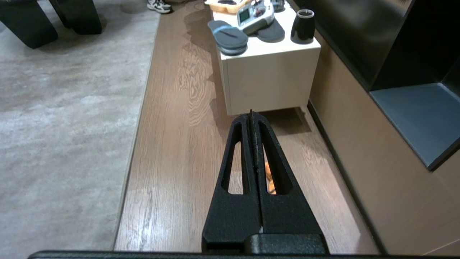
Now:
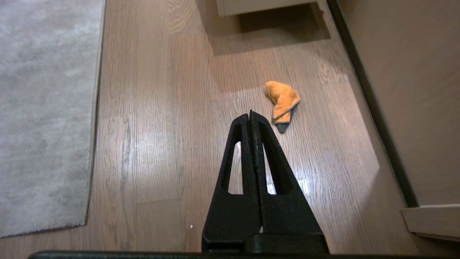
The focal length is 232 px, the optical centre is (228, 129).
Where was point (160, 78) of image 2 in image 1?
[180, 159]
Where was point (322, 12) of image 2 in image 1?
[304, 113]
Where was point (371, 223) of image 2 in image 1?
out of view
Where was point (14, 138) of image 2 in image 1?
[56, 204]
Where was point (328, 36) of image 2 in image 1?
[309, 130]
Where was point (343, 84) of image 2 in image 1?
[323, 165]
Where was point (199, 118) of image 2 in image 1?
[209, 191]
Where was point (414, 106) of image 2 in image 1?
[373, 181]
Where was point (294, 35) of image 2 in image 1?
[284, 129]
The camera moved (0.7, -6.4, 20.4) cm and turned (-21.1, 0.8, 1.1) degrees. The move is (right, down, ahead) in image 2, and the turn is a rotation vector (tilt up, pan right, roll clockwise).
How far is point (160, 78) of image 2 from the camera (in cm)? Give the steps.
Match in image 1: (180, 159)
Lens distortion: small
Without the rotation = (180, 159) rotated by (21.1, -0.8, -1.1) degrees = (175, 73)
Disparity in x = 175 - 160 = 15 px
Pixels from centre = 175 - 228 = -53 px
Depth = (focal length · move right - pixels from centre · move ahead) / disparity = (232 · 0.7 - (-53) · 20.4) / 15 = (162.4 - (-1081.2)) / 15 = 1243.6 / 15 = 82.9 cm
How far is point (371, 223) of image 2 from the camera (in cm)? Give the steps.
Match in image 1: out of view, so can't triangulate
Depth ≈ 62.0 cm
